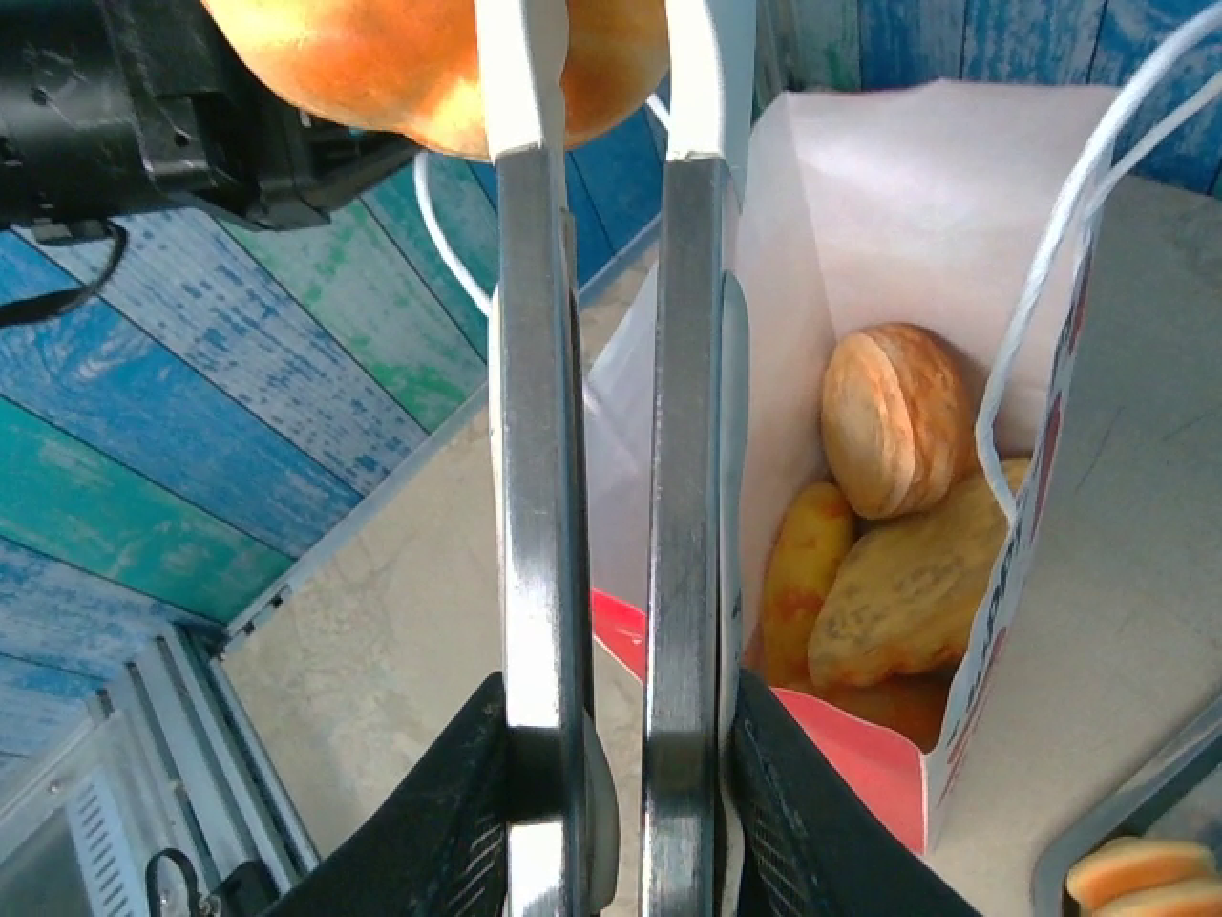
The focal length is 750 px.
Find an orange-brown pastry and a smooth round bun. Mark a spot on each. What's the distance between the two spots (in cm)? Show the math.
Orange-brown pastry: at (1131, 864), depth ≈ 31.0 cm
Smooth round bun: at (898, 409), depth ≈ 32.9 cm
Offset in the image plane ≈ 21.1 cm
Depth offset = 32.9 - 31.0 = 1.9 cm
Total distance = √(offset in the image plane² + depth offset²) = √(21.1² + 1.9²) = 21.2 cm
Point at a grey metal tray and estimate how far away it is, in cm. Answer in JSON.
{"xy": [1173, 797], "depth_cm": 34.1}
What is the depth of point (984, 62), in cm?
56.1
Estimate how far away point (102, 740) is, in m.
0.575
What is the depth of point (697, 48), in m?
0.087
